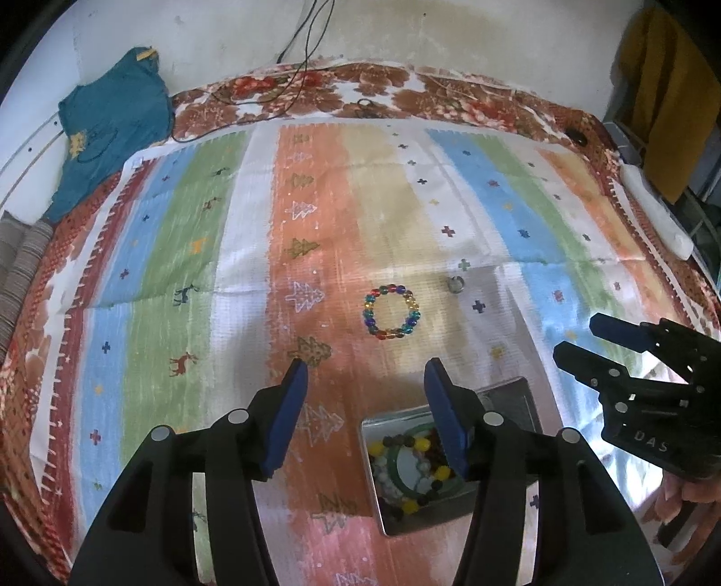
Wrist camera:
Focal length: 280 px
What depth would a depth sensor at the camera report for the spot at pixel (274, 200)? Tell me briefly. It's 362 mm away.
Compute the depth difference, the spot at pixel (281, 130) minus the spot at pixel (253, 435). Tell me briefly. That's about 398 mm.
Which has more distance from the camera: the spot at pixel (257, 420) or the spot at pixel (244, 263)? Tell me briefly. The spot at pixel (244, 263) is farther.
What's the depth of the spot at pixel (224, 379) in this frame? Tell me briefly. Around 232 mm.
